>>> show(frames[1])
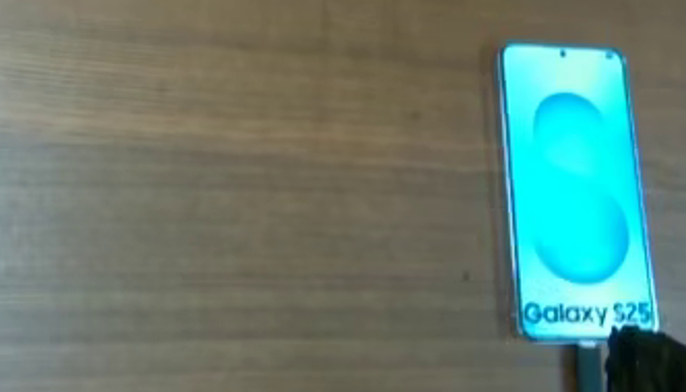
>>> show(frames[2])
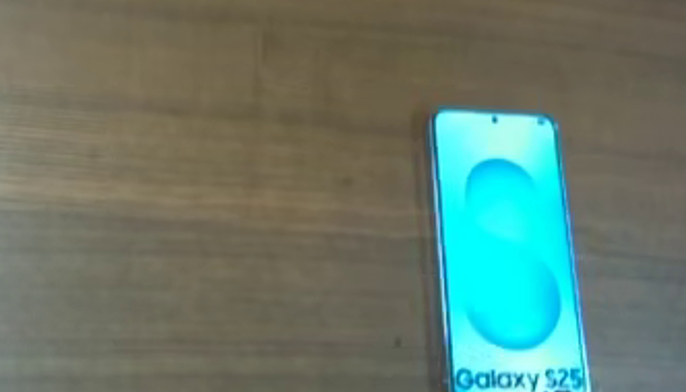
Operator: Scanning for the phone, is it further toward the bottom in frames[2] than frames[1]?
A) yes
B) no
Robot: A
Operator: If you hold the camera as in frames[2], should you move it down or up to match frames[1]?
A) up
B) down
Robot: B
